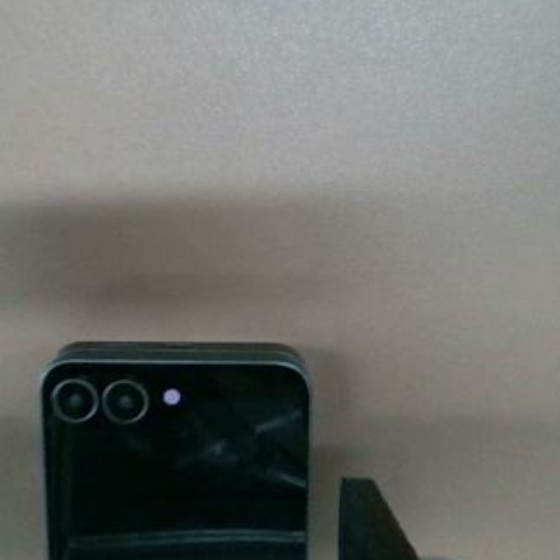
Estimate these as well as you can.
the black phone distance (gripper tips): 1.6 cm
